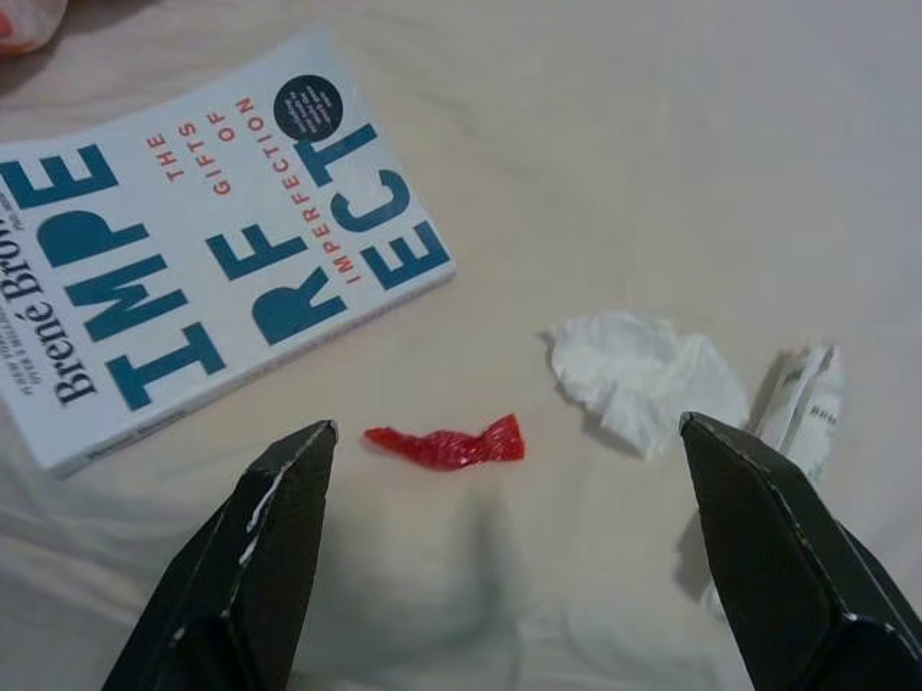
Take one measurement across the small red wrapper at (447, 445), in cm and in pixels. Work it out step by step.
Physical size ≈ 5.4 cm
Endpoints: (391, 451), (521, 438)
Size in pixels = √((521 - 391)² + (451 - 438)²) = 131 px
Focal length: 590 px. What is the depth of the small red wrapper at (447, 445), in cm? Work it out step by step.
Depth = focal length · physical size / size in pixels = 590 · 5.4 / 131 = 24.3 cm
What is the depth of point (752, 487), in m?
0.09
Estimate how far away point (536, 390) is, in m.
0.26
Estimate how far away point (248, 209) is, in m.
0.27
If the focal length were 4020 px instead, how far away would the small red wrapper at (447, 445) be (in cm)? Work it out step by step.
Depth = focal length · physical size / size in pixels = 4020 · 5.4 / 131 = 165.7 cm
